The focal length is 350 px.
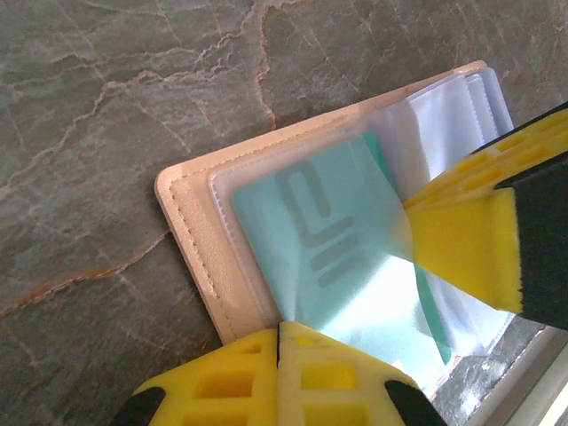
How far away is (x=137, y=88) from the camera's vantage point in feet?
0.286

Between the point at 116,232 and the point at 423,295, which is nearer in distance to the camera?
the point at 116,232

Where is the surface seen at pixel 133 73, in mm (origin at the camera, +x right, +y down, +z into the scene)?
(-37, -35, 87)

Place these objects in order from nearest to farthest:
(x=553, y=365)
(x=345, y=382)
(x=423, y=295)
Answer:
(x=345, y=382), (x=423, y=295), (x=553, y=365)

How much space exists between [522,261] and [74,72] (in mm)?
116

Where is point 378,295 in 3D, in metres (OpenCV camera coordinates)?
(0.031, 0.026, 0.110)

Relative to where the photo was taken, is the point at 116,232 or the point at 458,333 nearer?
the point at 116,232

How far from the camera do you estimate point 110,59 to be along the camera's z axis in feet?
0.278

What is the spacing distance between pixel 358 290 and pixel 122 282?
6.6 centimetres

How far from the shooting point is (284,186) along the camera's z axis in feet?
0.324

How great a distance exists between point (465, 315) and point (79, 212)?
0.131m

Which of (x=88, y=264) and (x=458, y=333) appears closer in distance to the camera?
(x=88, y=264)

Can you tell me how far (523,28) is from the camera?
19.6 centimetres

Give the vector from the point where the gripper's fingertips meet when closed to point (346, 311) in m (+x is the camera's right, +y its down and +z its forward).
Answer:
(0.019, -0.006, 0.010)

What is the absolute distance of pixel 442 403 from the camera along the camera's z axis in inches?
5.05

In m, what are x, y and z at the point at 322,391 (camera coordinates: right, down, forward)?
(0.007, 0.031, 0.060)

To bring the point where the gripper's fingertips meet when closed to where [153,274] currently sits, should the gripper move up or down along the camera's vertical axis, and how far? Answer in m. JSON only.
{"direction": "up", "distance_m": 0.020}

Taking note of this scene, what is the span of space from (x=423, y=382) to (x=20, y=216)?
129 millimetres

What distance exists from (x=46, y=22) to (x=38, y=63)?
0.033 feet

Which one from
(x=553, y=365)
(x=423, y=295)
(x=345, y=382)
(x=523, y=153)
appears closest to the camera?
(x=345, y=382)

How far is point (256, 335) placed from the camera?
3.29 inches

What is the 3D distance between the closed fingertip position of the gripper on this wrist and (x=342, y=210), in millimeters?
42

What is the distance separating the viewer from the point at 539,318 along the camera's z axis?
87mm

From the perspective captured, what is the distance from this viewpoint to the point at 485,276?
9.1cm

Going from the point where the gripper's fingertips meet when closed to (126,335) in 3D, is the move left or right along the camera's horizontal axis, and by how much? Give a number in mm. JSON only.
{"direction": "left", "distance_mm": 37}

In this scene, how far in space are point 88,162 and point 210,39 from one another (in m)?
0.049

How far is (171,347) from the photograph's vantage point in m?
0.085
